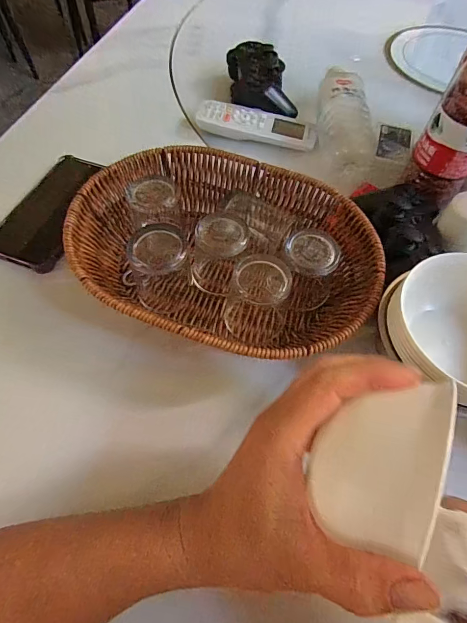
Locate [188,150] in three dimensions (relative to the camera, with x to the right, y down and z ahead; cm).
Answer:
(-4.6, -16.5, 36.6)

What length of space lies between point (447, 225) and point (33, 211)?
1.447 feet

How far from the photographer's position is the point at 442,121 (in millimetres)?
340

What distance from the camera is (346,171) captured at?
1.377 ft

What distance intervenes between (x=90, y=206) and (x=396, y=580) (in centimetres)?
33.9

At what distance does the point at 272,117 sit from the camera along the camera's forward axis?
0.486 m

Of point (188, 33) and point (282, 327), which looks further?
point (188, 33)

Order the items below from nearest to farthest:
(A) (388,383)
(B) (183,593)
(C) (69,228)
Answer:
(A) (388,383), (B) (183,593), (C) (69,228)

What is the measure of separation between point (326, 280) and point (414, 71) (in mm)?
549

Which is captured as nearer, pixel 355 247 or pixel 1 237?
pixel 355 247

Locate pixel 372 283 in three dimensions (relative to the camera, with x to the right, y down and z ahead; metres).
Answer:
(0.115, -0.023, 0.297)

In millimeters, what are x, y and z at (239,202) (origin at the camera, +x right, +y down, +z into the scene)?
(6, -115, 378)

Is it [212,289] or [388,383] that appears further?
[212,289]

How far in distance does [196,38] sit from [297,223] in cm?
50.9

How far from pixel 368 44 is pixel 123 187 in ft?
2.057

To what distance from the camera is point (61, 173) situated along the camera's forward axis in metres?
0.436

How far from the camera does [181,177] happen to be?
38.0 centimetres

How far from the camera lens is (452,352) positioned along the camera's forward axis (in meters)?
0.295

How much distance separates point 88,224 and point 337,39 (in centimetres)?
66.2

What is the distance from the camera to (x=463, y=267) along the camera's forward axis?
0.281 meters

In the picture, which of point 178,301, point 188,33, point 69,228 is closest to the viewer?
point 69,228

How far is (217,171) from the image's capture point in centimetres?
37.4

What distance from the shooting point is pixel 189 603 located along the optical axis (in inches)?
9.78
